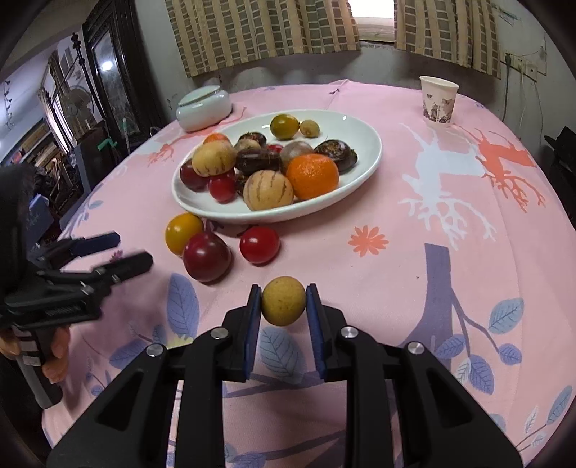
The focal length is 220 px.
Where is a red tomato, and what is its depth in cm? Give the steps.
Location: (261, 241)
Endpoints: (239, 245), (279, 245)
Size in pixels = 279 - 239 = 40 px
Physical size ~ 3.1 cm
Distance = focal length * physical size / size in pixels = 220 * 3.1 / 40 = 17.1 cm
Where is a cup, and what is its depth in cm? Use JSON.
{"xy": [439, 93], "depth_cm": 23.4}
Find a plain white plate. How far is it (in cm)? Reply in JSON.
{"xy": [363, 138], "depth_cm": 24.6}
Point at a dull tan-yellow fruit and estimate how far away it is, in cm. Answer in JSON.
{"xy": [284, 295], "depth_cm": 11.0}
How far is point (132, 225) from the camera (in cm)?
25.8
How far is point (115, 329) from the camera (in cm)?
15.7
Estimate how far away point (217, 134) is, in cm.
26.9
